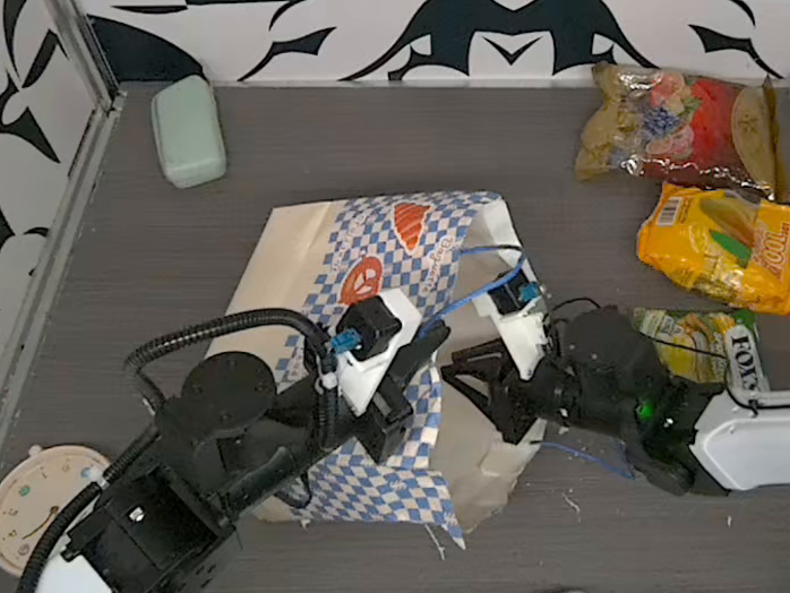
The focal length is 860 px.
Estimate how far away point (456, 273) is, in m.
0.716
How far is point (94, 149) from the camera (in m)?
1.237
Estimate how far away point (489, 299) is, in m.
0.758
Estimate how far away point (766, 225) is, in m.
1.023
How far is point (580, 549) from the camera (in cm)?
84.7
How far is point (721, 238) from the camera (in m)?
1.006
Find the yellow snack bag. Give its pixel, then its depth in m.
(748, 249), 0.989 m
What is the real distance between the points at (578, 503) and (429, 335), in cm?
31.7
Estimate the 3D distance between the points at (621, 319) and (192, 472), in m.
0.339
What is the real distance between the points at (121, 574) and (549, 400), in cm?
36.4
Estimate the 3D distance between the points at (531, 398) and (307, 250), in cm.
27.0
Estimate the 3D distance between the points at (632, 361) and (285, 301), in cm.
34.0
